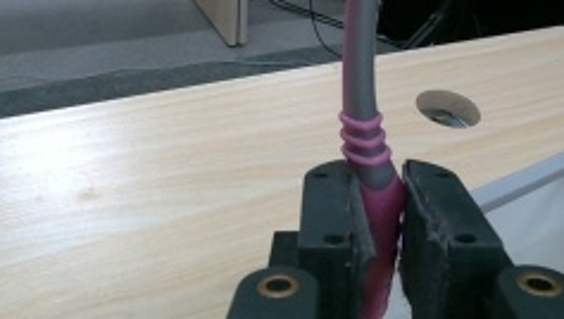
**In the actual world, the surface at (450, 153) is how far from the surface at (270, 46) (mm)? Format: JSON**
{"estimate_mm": 1490}

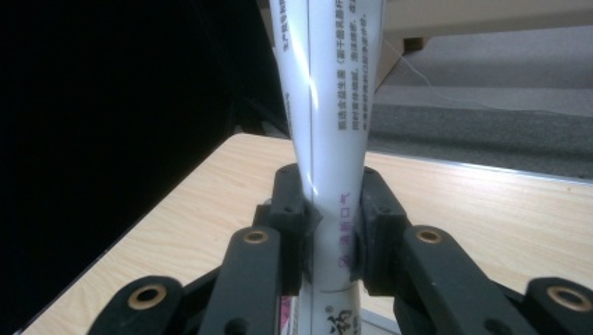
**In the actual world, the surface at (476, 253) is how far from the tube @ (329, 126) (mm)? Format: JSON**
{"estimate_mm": 274}

